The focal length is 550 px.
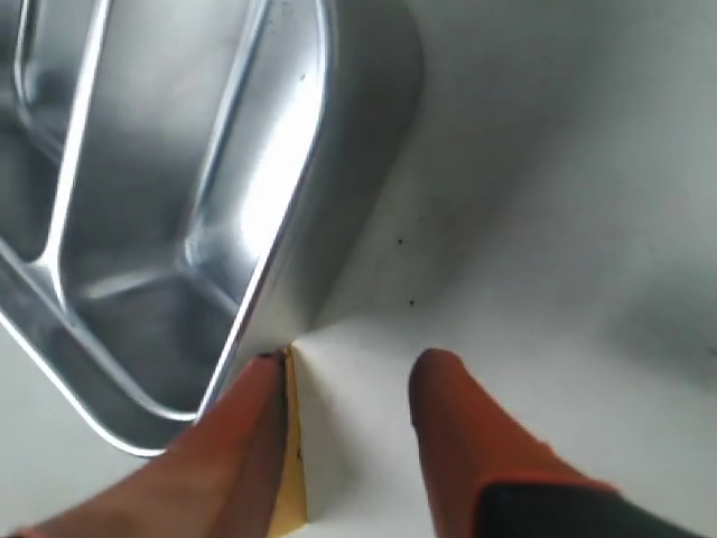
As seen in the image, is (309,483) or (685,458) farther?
(309,483)

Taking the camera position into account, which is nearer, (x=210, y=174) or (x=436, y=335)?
(x=436, y=335)

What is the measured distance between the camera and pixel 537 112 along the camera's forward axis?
141mm

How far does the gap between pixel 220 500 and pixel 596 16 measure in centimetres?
12.7

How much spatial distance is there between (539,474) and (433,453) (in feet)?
0.11

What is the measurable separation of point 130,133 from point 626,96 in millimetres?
145

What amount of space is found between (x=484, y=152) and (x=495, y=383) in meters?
0.07

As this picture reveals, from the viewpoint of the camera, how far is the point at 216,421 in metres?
0.09

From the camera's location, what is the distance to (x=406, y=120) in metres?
0.16

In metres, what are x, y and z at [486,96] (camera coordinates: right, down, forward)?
(0.035, -0.039, 0.147)

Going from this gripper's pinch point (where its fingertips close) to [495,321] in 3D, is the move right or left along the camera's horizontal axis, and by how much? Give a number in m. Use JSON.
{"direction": "right", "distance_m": 0.040}

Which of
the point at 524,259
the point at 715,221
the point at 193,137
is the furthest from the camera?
the point at 193,137

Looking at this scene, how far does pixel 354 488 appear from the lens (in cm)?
20.0

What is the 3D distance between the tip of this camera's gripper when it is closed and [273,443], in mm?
23

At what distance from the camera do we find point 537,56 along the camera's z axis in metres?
0.14

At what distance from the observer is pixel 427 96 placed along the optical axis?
0.512 feet

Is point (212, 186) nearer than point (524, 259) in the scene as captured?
No

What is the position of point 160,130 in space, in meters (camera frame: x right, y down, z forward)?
(-0.066, -0.039, 0.188)

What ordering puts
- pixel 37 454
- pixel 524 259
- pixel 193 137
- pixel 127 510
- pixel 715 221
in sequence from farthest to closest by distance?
pixel 37 454
pixel 193 137
pixel 524 259
pixel 715 221
pixel 127 510

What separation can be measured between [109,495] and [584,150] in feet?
0.40

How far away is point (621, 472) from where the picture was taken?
0.479 ft

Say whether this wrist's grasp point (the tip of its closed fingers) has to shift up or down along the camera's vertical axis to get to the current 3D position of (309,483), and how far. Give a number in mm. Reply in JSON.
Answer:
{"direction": "down", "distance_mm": 59}

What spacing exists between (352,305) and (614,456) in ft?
0.28

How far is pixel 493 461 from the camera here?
77 mm

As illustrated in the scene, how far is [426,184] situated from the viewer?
0.16m

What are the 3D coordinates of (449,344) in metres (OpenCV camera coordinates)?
(0.028, 0.030, 0.167)

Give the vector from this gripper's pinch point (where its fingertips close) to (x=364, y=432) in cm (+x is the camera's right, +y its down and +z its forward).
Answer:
(0.3, 3.3, 7.2)
